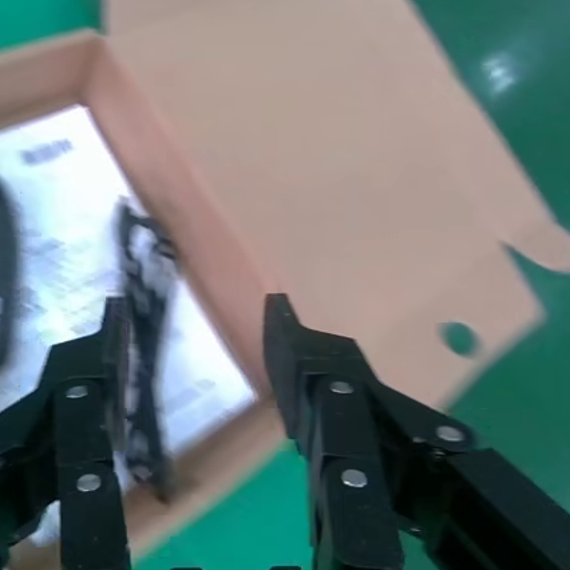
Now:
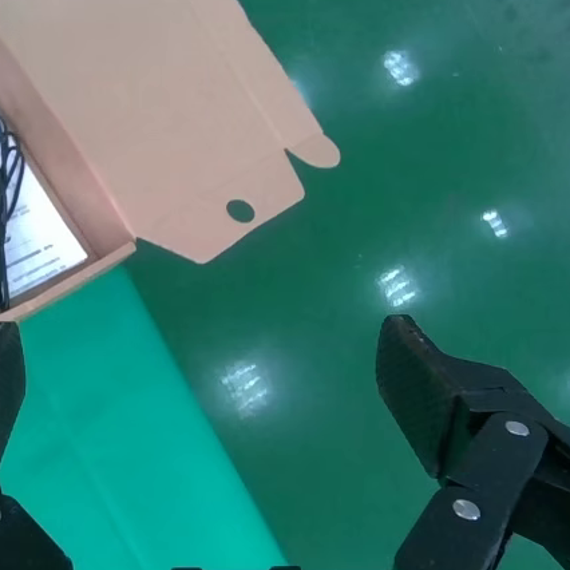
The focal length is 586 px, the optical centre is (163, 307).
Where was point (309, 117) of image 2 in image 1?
[536, 196]
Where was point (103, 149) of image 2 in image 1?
[285, 261]
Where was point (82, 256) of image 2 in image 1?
[248, 395]
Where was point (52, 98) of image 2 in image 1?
[221, 195]
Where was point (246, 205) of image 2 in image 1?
[467, 330]
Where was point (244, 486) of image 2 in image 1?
out of view
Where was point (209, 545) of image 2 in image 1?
out of view
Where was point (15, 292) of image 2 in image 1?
[166, 452]
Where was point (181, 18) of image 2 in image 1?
[372, 75]
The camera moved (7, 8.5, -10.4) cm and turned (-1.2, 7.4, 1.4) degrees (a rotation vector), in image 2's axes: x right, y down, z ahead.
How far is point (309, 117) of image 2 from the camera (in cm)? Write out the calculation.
Match in image 1: (536, 196)
Lens distortion: small
Corrected for the turn = (536, 196) rotated by (1.2, -7.4, -1.4) degrees = (436, 184)
Disparity in x = 436 − 309 = 127 px
Pixels from centre = 436 − 163 = 273 px
Depth = (focal length × move right − pixels from centre × move ahead) ÷ disparity = (586 × 7 − 273 × (-10.4)) ÷ 127 = (4102 − (-2839.2)) ÷ 127 = 6941.2 ÷ 127 = 54.7 cm
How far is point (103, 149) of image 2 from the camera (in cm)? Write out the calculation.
Match in image 1: (285, 261)
Lens distortion: small
Corrected for the turn = (285, 261) rotated by (1.2, -7.4, -1.4) degrees = (207, 248)
Disparity in x = 207 − 103 = 104 px
Pixels from centre = 207 − 163 = 44 px
Depth = (focal length × move right − pixels from centre × move ahead) ÷ disparity = (586 × 7 − 44 × (-10.4)) ÷ 104 = (4102 − (-457.6)) ÷ 104 = 4559.6 ÷ 104 = 43.8 cm
